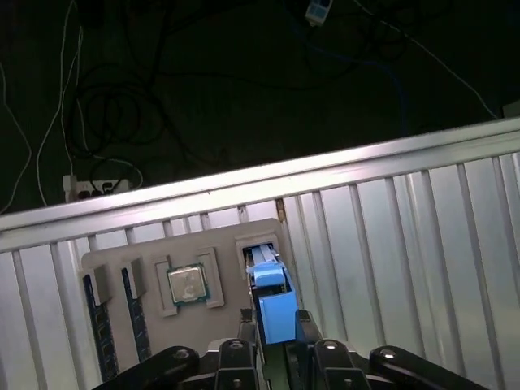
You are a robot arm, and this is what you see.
the square silver processor chip width, estimated (centimetres): 3.4
